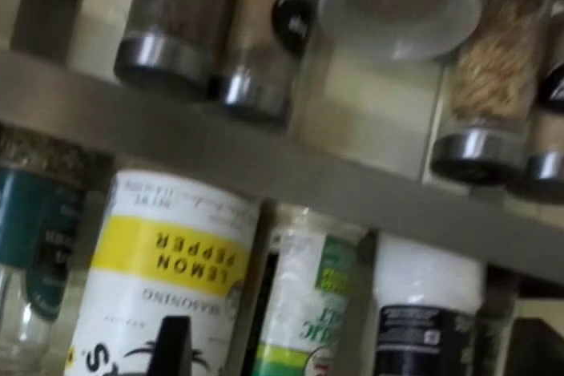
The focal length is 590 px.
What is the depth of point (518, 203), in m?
0.321
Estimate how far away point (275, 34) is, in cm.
24.3
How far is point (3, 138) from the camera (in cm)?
24.1
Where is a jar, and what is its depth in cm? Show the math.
Location: (176, 28)
Edge pixels: (127, 21), (221, 46)
Apparent span = √((221 - 127)² + (46 - 21)²) = 97 px
Physical span ≈ 3.9 cm
Distance from the camera = focal length × physical span / apparent span = 590 × 3.9 / 97 = 23.7 cm
